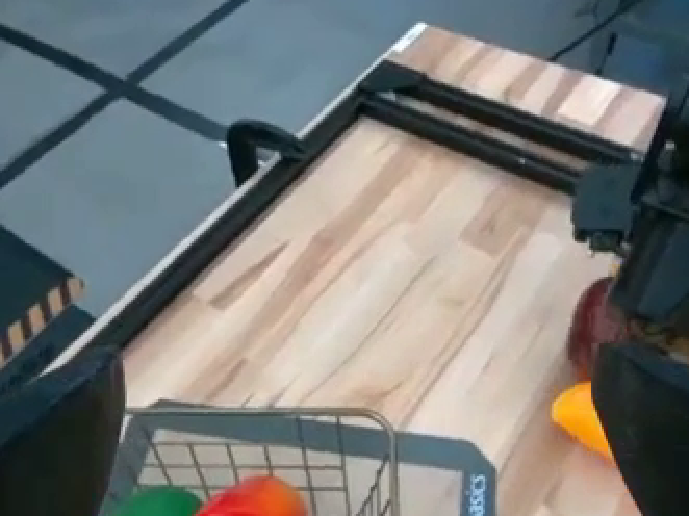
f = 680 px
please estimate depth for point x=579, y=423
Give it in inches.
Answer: ~19 in.
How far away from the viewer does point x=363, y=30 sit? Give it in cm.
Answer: ~248 cm.
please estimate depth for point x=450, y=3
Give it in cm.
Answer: ~255 cm.
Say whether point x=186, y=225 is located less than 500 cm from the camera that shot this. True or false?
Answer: True.
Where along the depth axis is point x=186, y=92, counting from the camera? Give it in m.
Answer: ~2.30 m.
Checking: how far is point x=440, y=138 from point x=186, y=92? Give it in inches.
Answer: ~69 in.
